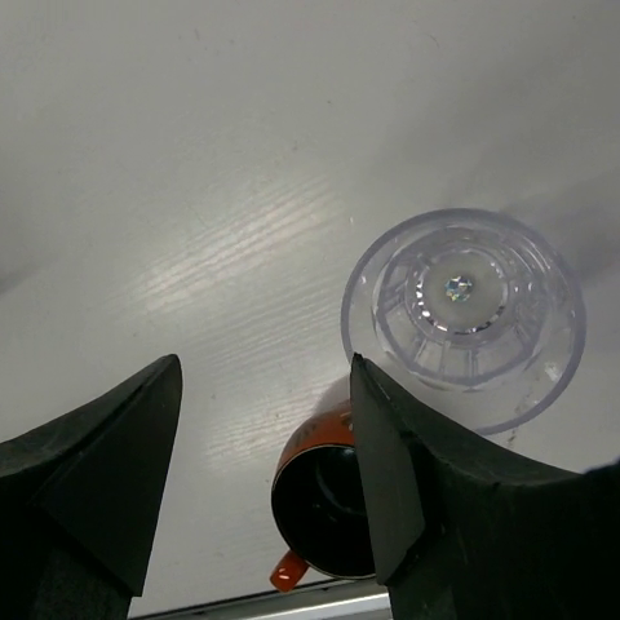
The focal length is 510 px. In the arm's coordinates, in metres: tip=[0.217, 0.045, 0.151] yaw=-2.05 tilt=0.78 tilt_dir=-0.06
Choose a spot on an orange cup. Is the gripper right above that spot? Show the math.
Orange cup: pixel (323, 510)
Going straight down, the gripper lands at: (371, 297)
Offset right in the picture ~ -0.014 m
Offset up in the picture ~ -0.113 m
Picture right, in the arm's axes = (cos(yaw), sin(yaw)) = (cos(-2.05), sin(-2.05)) = (-0.461, -0.887)
Picture up, in the arm's axes = (-sin(yaw), cos(yaw)) = (0.887, -0.461)
Move = offset right * picture right + offset up * picture up = -0.014 * (-0.461, -0.887) + (-0.113) * (0.887, -0.461) = (-0.094, 0.065) m
Goal = tip + move = (0.217, 0.045) + (-0.094, 0.065) = (0.123, 0.110) m
Length of the move = sqrt((-0.094)**2 + 0.065**2) = 0.114 m
Lined up (within 0.02 m)? 0.114 >= 0.02, so no
